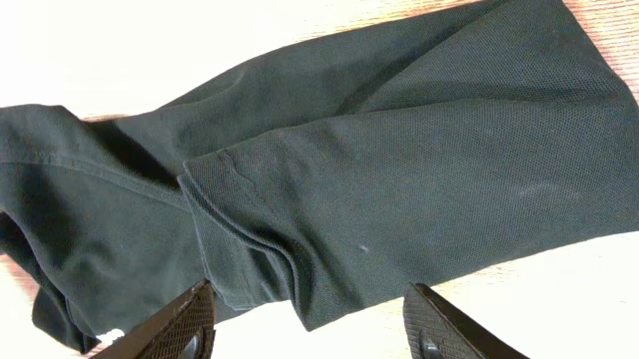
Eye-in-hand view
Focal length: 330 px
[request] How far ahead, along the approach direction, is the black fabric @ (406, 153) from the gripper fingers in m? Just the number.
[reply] 0.088
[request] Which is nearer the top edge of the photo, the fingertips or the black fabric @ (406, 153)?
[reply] the black fabric @ (406, 153)
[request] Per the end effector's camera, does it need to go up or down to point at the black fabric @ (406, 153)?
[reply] up
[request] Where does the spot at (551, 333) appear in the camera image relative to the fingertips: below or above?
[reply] below
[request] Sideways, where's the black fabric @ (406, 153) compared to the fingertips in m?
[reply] right: 0.047
